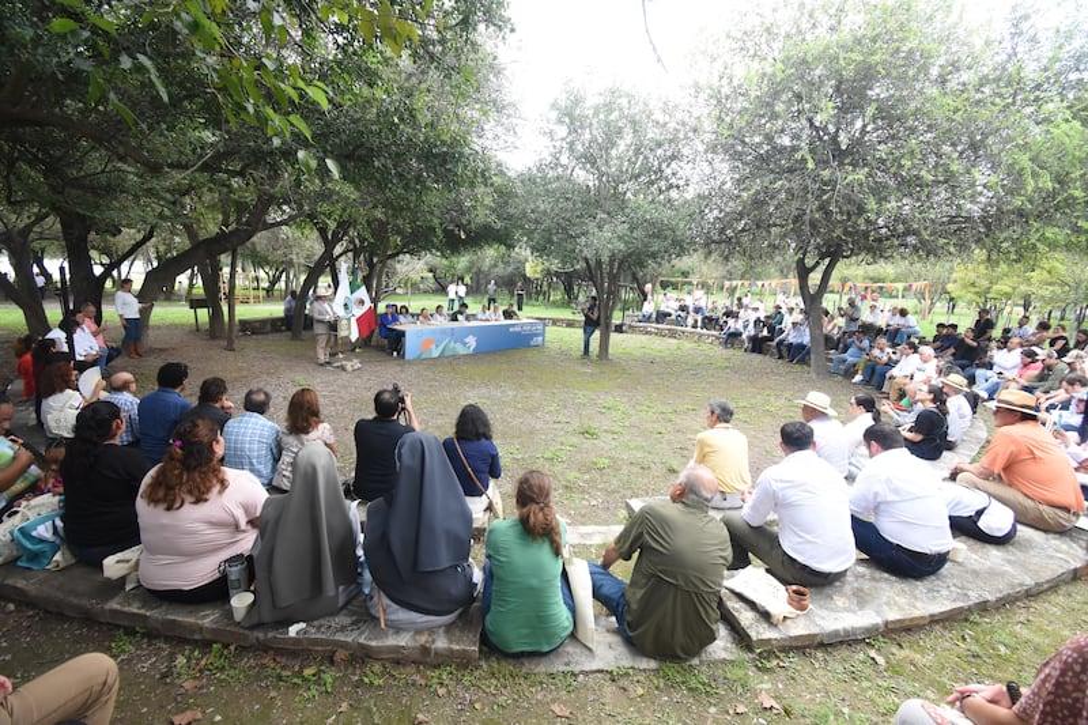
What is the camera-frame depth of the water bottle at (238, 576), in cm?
281.6
